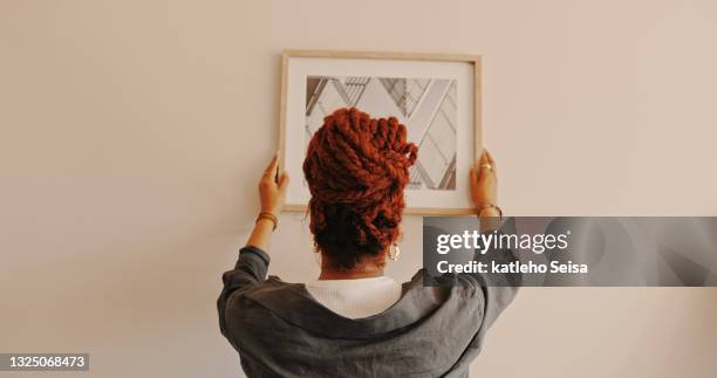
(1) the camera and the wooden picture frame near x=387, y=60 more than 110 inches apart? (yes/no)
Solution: no
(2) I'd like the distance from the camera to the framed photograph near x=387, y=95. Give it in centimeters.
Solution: 189.6 centimeters
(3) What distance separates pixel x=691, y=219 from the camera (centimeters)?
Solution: 190.8 centimeters
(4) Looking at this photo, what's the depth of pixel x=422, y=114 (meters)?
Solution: 1.892 meters
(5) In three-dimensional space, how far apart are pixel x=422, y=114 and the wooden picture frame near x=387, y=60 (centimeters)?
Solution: 17.3 centimeters
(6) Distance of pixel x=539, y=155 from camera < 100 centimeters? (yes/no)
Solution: no
